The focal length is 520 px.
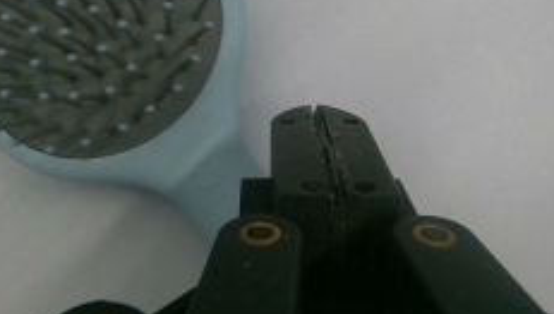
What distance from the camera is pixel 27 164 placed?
0.131 m

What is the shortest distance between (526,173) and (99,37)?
0.110 metres

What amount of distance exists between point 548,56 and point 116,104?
0.369 feet

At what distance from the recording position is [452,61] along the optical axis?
0.458 ft

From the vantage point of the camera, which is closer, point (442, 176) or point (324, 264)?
point (324, 264)

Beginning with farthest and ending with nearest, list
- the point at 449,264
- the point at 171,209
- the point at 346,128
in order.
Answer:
1. the point at 171,209
2. the point at 346,128
3. the point at 449,264

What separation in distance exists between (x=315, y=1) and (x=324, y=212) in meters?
0.082

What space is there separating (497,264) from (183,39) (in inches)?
2.79

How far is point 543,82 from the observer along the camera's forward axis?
13.9 cm

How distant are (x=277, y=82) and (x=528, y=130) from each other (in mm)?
68

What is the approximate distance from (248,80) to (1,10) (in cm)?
6.2

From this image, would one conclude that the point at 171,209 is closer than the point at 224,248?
No

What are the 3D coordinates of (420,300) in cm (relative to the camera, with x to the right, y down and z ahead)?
(1.7, 1.7, 6.4)

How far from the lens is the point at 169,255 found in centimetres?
13.5

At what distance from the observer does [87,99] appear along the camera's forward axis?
0.102 m

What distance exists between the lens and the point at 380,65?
13.9cm

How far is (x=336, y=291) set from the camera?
0.265ft

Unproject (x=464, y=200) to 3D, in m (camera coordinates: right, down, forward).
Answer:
(0.048, 0.011, 0.136)

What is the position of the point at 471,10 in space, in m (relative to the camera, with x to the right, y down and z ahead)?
(0.053, -0.040, 0.141)

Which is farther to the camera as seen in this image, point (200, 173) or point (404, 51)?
point (404, 51)

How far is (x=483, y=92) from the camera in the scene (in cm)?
13.9

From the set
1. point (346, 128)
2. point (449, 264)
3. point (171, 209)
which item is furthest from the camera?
point (171, 209)

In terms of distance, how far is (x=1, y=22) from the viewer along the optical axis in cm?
9.7
